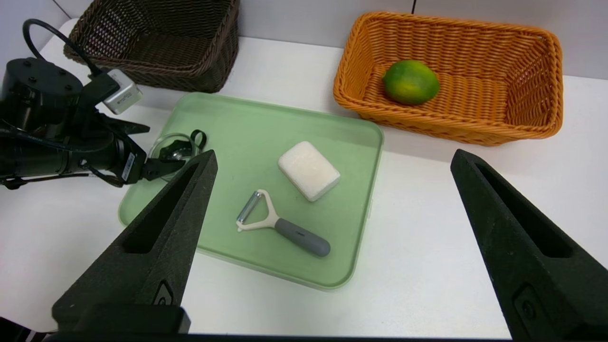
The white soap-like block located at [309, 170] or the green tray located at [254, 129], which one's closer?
white soap-like block

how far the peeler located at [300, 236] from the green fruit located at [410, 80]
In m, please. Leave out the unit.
0.278

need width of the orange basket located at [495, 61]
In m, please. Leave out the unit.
0.183

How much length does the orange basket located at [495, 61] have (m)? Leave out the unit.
0.296

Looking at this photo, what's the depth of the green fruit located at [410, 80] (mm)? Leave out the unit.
452

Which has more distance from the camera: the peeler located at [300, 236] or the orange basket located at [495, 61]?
orange basket

